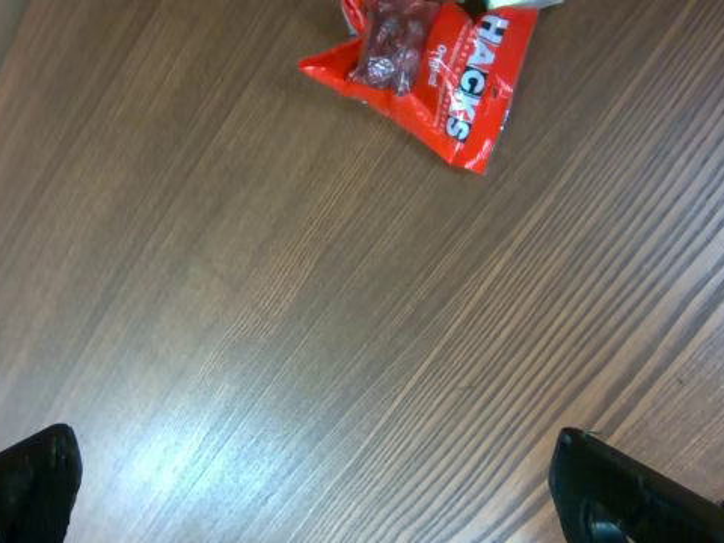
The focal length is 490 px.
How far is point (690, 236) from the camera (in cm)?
34.7
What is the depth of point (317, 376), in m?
0.427
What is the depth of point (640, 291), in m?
0.357
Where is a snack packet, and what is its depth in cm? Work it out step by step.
Location: (429, 65)
Edges: (346, 42), (513, 93)
Size in pixels = √((513 - 346)² + (93 - 42)²) = 175 px
Physical size ≈ 12.7 cm
Depth = focal length · physical size / size in pixels = 490 · 12.7 / 175 = 35.6 cm
